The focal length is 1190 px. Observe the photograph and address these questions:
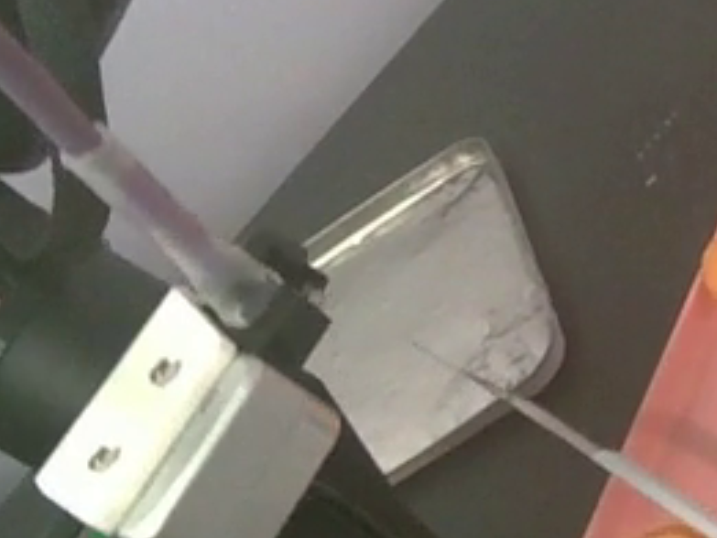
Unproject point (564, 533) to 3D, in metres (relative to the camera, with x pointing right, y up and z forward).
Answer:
(0.072, -0.093, 0.411)

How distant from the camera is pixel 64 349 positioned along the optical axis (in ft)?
0.903

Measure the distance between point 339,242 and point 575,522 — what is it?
0.852 feet

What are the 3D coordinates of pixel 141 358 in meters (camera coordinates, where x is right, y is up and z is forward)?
(-0.042, -0.018, 0.256)

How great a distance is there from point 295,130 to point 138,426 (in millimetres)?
581

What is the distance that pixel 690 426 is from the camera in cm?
40.0

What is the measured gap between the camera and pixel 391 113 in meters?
0.701

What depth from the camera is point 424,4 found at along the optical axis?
83.7 cm

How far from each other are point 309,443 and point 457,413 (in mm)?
248

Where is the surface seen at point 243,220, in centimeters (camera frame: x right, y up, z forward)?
(-6.9, 3.1, 80.6)

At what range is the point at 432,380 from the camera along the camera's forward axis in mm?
511

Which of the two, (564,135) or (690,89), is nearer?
(690,89)

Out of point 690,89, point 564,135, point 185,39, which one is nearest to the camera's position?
point 690,89

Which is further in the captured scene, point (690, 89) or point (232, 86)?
point (232, 86)

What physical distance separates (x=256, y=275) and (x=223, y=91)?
54.7 centimetres

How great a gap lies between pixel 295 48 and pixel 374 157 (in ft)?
0.494

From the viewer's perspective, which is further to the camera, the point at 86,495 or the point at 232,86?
the point at 232,86

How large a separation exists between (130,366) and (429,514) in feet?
0.759

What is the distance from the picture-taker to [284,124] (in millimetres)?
803

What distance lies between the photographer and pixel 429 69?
2.330 feet

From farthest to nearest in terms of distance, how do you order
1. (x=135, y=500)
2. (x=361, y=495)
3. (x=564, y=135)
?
(x=564, y=135)
(x=361, y=495)
(x=135, y=500)

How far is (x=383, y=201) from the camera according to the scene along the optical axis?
62.5 centimetres

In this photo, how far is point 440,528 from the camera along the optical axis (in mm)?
455
